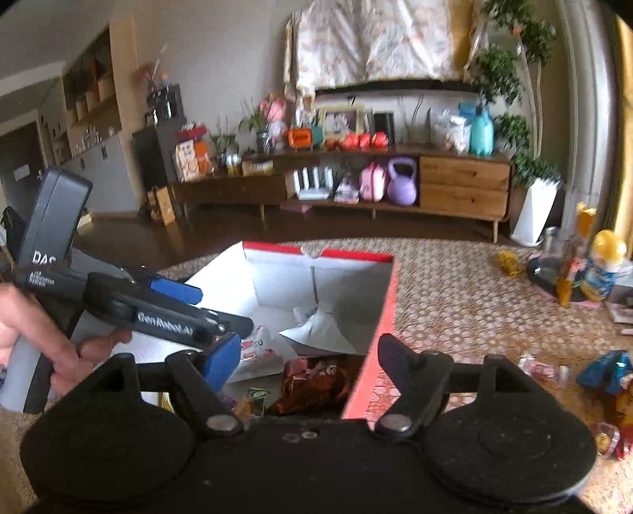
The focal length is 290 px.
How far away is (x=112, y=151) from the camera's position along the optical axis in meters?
2.442

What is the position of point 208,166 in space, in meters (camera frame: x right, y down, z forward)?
(-0.825, -0.827, 2.171)

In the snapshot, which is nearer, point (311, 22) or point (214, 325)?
point (214, 325)

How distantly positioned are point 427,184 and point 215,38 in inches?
77.19

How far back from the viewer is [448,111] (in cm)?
131.4

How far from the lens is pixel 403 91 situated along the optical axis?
1.504m

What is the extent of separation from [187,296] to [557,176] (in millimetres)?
1706

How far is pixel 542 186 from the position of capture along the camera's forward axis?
3.692 ft

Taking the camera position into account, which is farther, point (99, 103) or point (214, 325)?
point (99, 103)

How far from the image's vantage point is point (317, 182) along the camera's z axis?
6.234ft

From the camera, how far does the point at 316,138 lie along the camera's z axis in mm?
1735

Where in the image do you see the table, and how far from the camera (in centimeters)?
[475, 285], 41.6 centimeters

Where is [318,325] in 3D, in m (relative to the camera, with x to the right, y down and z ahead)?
(0.007, 0.054, 0.283)

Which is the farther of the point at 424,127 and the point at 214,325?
the point at 424,127

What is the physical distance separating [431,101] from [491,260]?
1.470 metres

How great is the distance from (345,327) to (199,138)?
7.956 feet

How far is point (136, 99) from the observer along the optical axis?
223.5cm

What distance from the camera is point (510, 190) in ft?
4.093
